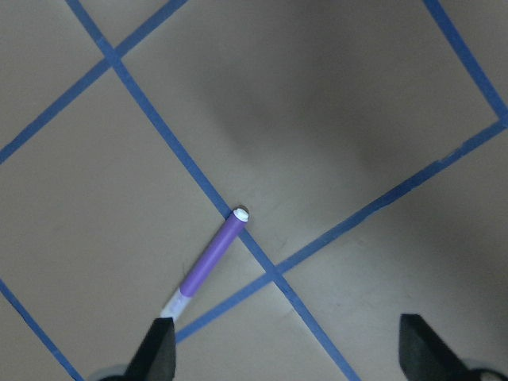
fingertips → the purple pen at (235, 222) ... 17 cm
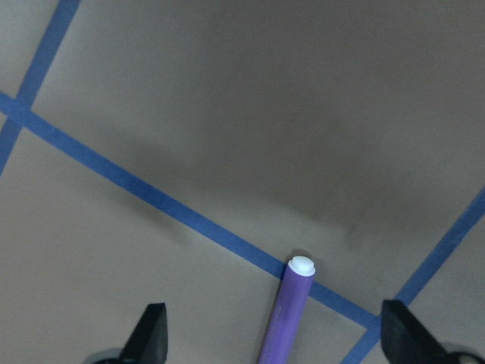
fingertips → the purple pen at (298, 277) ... 4 cm
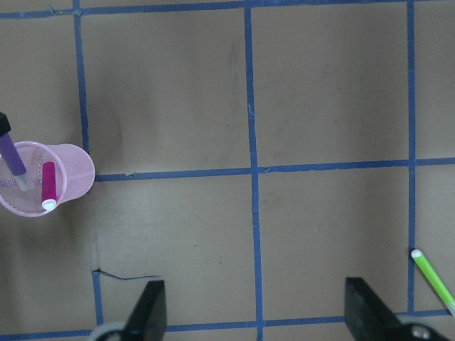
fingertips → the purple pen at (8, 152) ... 34 cm
